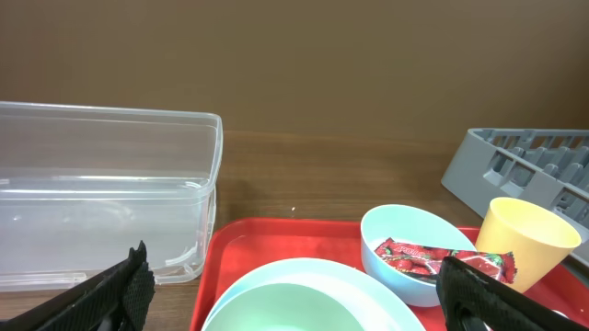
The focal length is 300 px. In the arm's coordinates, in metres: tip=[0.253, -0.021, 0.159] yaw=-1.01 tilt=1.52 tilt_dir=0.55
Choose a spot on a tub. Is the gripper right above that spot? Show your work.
Tub: pixel (101, 193)
Where the gripper would land: below the picture
Error right in the picture: about -0.140 m
Error up in the picture: about 0.122 m
Picture right, in the arm's axes = (cos(yaw), sin(yaw)) = (cos(-1.01), sin(-1.01)) = (0.532, -0.847)
Picture up, in the arm's axes = (-sin(yaw), cos(yaw)) = (0.847, 0.532)
Move = error right * picture right + error up * picture up = -0.140 * (0.532, -0.847) + 0.122 * (0.847, 0.532) = (0.029, 0.183) m
Goal = tip + move = (0.253, -0.021) + (0.029, 0.183) = (0.282, 0.162) m
Length of the move = sqrt(0.029^2 + 0.183^2) = 0.185 m
Lined up (within 0.02 m)? 0.185 >= 0.02, so no
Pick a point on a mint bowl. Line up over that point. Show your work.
Mint bowl: pixel (304, 308)
Where the gripper would land: below the picture
Error right in the picture: about 0.027 m
Error up in the picture: about 0.090 m
Picture right, in the arm's axes = (cos(yaw), sin(yaw)) = (cos(-1.01), sin(-1.01)) = (0.532, -0.847)
Picture up, in the arm's axes = (-sin(yaw), cos(yaw)) = (0.847, 0.532)
Move = error right * picture right + error up * picture up = 0.027 * (0.532, -0.847) + 0.090 * (0.847, 0.532) = (0.091, 0.025) m
Goal = tip + move = (0.253, -0.021) + (0.091, 0.025) = (0.344, 0.004) m
Length of the move = sqrt(0.091^2 + 0.025^2) = 0.094 m
Lined up before moving (within 0.02 m)? 0.094 >= 0.02, so no
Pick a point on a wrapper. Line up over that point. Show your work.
Wrapper: pixel (414, 256)
Where the gripper would land: below the picture
Error right in the picture: about 0.147 m
Error up in the picture: about 0.162 m
Picture right, in the arm's axes = (cos(yaw), sin(yaw)) = (cos(-1.01), sin(-1.01)) = (0.532, -0.847)
Picture up, in the arm's axes = (-sin(yaw), cos(yaw)) = (0.847, 0.532)
Move = error right * picture right + error up * picture up = 0.147 * (0.532, -0.847) + 0.162 * (0.847, 0.532) = (0.215, -0.038) m
Goal = tip + move = (0.253, -0.021) + (0.215, -0.038) = (0.468, -0.059) m
Length of the move = sqrt(0.215^2 + (-0.038)^2) = 0.218 m
Lined up before moving (within 0.02 m)? 0.218 >= 0.02, so no
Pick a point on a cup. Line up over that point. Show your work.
Cup: pixel (529, 239)
Where the gripper would land: below the picture
Error right in the picture: about 0.231 m
Error up in the picture: about 0.139 m
Picture right, in the arm's axes = (cos(yaw), sin(yaw)) = (cos(-1.01), sin(-1.01)) = (0.532, -0.847)
Picture up, in the arm's axes = (-sin(yaw), cos(yaw)) = (0.847, 0.532)
Move = error right * picture right + error up * picture up = 0.231 * (0.532, -0.847) + 0.139 * (0.847, 0.532) = (0.241, -0.122) m
Goal = tip + move = (0.253, -0.021) + (0.241, -0.122) = (0.494, -0.143) m
Length of the move = sqrt(0.241^2 + (-0.122)^2) = 0.270 m
Lined up before moving (within 0.02 m)? 0.270 >= 0.02, so no
